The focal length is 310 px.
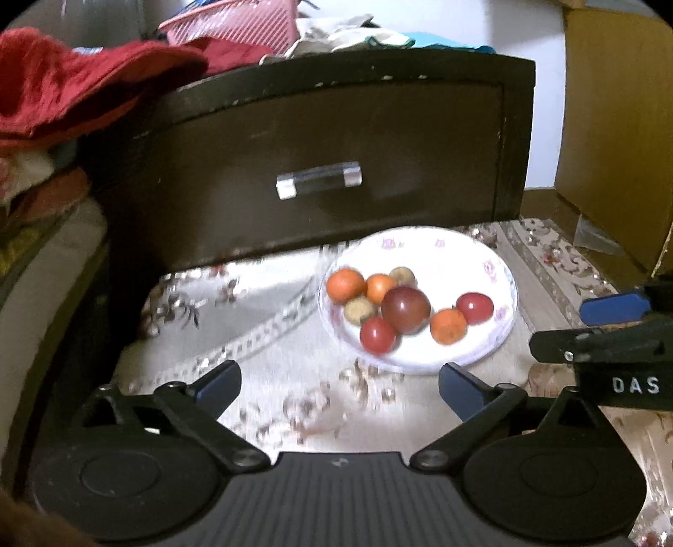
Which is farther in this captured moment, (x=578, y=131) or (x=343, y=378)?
(x=578, y=131)

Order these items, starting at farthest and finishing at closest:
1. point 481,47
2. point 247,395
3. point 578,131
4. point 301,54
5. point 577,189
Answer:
1. point 577,189
2. point 578,131
3. point 481,47
4. point 301,54
5. point 247,395

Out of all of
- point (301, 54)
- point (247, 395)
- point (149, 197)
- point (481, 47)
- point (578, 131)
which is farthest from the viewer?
point (578, 131)

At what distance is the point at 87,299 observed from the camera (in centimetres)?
27.2

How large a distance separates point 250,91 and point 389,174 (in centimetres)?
17.3

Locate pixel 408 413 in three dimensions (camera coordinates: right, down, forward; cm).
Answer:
(5.2, 9.0, 21.7)

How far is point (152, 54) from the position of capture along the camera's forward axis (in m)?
0.189

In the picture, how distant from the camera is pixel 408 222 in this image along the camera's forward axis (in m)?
0.372

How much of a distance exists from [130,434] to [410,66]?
339mm

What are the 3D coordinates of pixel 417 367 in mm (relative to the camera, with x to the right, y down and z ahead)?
(56, 54, 213)

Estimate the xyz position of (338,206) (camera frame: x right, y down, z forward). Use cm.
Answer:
(0.0, -9.7, 34.9)

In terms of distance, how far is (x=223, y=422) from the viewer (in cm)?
22.6

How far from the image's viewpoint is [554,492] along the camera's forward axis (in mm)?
40

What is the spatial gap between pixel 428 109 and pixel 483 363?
0.255 m

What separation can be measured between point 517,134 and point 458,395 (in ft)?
1.101

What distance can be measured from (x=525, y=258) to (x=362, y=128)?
0.231 meters

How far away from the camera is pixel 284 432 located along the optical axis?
217mm

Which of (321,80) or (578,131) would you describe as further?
(578,131)

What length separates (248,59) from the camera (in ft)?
1.111

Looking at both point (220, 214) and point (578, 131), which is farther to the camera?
point (578, 131)

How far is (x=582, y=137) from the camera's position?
0.571 meters

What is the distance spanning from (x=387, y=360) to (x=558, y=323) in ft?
0.568

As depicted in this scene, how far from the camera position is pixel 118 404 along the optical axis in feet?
0.236
